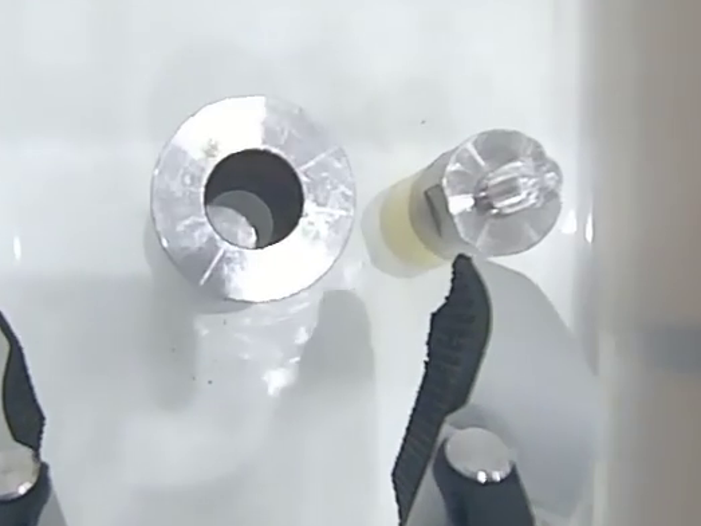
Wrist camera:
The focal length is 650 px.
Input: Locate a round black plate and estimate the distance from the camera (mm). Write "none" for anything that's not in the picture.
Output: none
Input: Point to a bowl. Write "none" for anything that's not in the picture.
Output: none
Input: Determine the physical width of the silver metal sleeve. Write "none" for anything that's not in the picture.
Output: about 38 mm
